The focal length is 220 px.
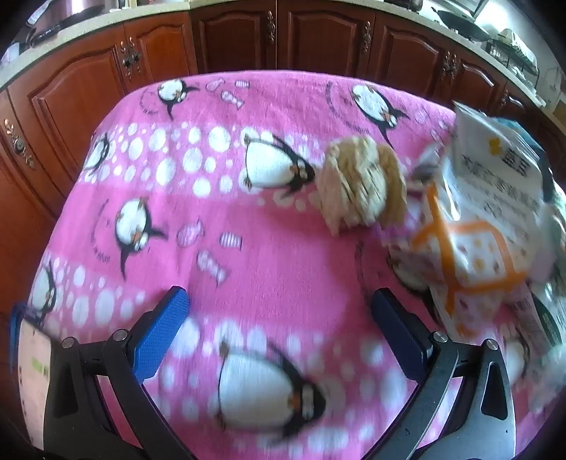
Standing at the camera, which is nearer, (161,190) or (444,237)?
(444,237)

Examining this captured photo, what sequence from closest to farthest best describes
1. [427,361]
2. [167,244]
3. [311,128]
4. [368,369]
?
1. [427,361]
2. [368,369]
3. [167,244]
4. [311,128]

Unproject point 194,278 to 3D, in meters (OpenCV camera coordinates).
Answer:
(-0.040, 0.022, 0.095)

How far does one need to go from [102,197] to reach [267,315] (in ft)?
0.448

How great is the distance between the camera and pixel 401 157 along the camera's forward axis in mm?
125

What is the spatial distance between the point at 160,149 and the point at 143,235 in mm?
61

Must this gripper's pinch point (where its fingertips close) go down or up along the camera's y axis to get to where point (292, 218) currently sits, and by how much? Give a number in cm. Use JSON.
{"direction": "up", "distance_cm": 4.1}

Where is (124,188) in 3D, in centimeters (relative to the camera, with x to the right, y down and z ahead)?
(-10.4, -2.9, 11.7)

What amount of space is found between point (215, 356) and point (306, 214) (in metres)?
0.081

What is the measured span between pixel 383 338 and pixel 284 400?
51 mm

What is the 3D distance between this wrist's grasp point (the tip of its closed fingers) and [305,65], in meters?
0.985

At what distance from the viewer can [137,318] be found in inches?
3.31

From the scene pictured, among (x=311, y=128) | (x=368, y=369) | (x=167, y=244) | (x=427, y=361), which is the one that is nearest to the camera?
(x=427, y=361)

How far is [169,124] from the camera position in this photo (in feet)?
0.422

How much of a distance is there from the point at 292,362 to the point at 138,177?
140 millimetres

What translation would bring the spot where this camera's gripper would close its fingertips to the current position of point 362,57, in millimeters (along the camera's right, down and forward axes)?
(346, -773, 523)

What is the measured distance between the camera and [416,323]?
0.214 feet

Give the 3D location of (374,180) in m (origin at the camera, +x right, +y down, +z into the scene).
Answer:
(0.036, -0.020, 0.076)

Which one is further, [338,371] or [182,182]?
[182,182]

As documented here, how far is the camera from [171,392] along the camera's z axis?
6.9 centimetres

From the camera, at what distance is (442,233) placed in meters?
0.070

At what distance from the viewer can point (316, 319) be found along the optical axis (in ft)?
0.283

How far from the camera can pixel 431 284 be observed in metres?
0.081

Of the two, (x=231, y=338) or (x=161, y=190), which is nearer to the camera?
(x=231, y=338)

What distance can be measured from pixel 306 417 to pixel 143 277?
0.101 metres

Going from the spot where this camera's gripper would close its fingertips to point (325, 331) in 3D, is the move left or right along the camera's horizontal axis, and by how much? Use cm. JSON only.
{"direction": "right", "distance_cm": 1.9}

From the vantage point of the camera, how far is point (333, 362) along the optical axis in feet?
0.254
